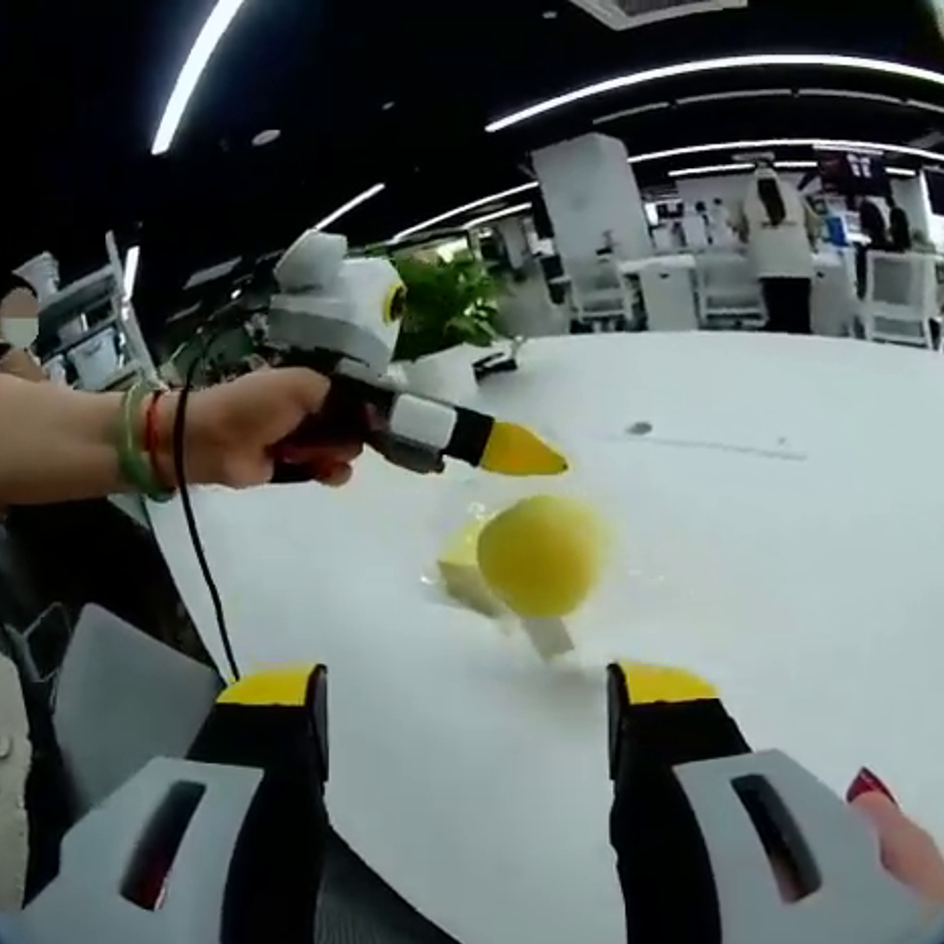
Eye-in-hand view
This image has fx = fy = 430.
The distance from the camera to the round yellow silicone block is 240mm.
A grasp on the round yellow silicone block requires a jaw opening of about 75mm.
